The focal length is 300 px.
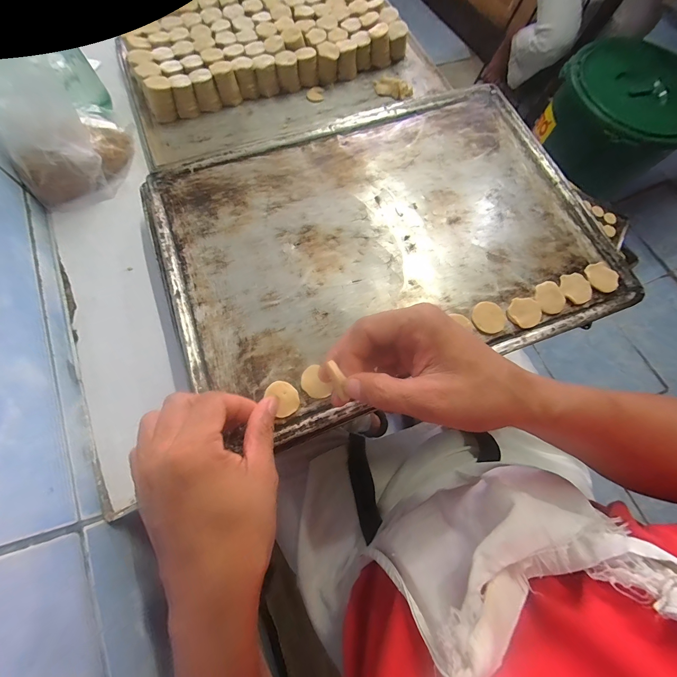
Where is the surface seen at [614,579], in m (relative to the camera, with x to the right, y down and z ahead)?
(0.161, 0.141, 0.178)

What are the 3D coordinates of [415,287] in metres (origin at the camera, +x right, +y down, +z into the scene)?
(0.077, -0.051, 0.303)

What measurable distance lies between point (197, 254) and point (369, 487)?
1.215 ft

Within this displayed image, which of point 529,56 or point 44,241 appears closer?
point 44,241

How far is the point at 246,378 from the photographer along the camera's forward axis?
277mm

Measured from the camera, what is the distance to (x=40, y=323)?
1.041ft

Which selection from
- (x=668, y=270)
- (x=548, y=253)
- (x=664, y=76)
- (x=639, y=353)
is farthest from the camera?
(x=668, y=270)

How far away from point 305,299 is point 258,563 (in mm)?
212

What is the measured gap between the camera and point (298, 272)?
313 millimetres

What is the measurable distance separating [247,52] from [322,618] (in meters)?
0.782

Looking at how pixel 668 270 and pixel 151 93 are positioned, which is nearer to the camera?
pixel 151 93

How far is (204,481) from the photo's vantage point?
176mm

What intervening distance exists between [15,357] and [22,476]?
4.14 inches

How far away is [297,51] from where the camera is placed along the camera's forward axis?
448 mm

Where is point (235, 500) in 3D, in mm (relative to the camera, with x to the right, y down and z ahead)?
(-61, 96, 181)

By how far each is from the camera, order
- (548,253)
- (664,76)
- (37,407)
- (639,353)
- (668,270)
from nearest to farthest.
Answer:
1. (37,407)
2. (548,253)
3. (664,76)
4. (639,353)
5. (668,270)

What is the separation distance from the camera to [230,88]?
0.449 metres

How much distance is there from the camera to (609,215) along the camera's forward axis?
73.5cm

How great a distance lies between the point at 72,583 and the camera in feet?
0.785

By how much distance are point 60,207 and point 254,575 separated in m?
0.503

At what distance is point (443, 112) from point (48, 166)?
0.494 meters

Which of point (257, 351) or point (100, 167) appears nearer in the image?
point (257, 351)

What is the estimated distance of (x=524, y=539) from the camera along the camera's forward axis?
8.35 inches
